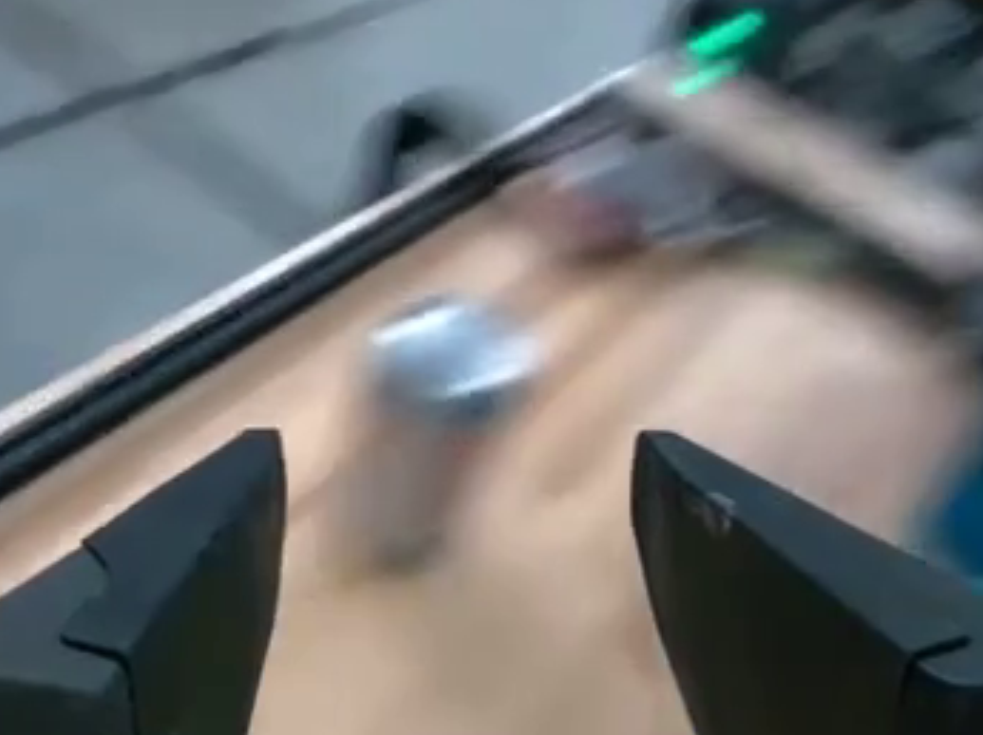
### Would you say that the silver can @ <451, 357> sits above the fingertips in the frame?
yes

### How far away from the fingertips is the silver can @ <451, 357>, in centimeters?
25.6 cm

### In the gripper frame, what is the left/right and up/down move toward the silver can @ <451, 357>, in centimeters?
right by 1.5 cm; down by 8.4 cm

